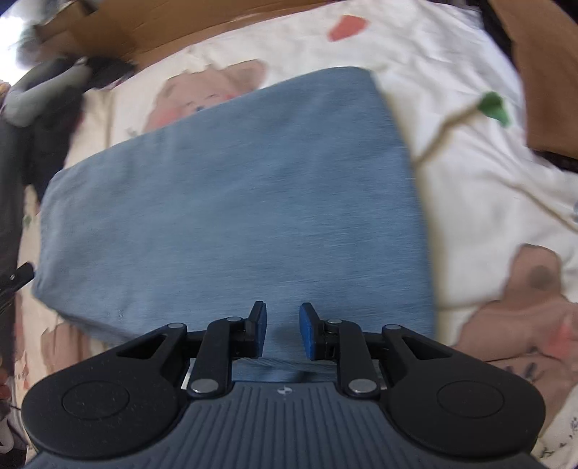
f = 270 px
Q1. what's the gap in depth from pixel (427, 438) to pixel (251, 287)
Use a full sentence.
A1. The additional distance from the camera to pixel (251, 287), beyond pixel (427, 438), is 17.1 centimetres.

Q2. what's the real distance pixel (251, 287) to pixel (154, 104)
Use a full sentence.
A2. The actual distance between pixel (251, 287) and pixel (154, 104) is close to 35.2 centimetres.

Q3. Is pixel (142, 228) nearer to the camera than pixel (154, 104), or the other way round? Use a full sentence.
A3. Between pixel (154, 104) and pixel (142, 228), the one that comes first in depth is pixel (142, 228).

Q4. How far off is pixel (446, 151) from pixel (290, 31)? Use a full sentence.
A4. The direct distance between pixel (290, 31) and pixel (446, 151) works out to 29.9 centimetres.

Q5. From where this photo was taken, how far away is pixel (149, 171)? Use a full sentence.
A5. Seen from the camera, pixel (149, 171) lies at a depth of 26.7 centimetres.

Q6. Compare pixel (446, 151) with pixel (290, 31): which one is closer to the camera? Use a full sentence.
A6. Of pixel (446, 151) and pixel (290, 31), the lower depth value goes to pixel (446, 151).

